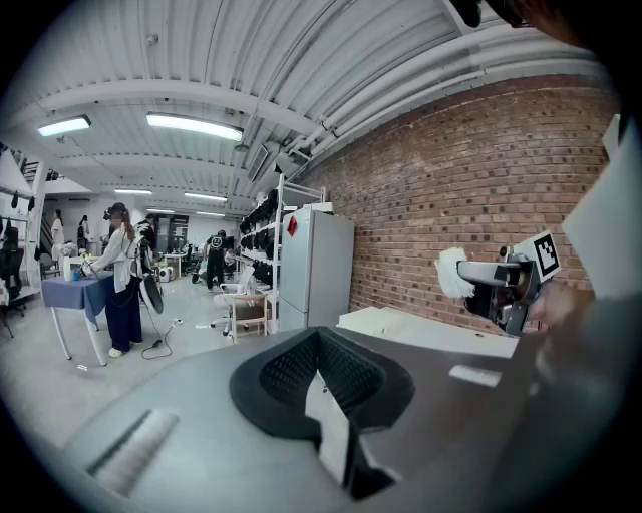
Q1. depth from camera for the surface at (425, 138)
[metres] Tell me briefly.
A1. Around 0.9 metres.

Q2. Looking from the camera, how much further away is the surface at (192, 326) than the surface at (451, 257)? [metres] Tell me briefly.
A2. Around 1.5 metres deeper.

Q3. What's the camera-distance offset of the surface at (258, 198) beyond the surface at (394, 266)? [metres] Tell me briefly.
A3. Roughly 1.5 metres.

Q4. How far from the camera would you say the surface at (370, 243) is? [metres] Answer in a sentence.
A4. Its depth is about 1.4 metres.

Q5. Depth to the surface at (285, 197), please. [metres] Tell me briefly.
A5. 1.8 metres from the camera.

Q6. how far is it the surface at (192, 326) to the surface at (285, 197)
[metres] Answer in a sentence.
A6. They're about 2.3 metres apart.

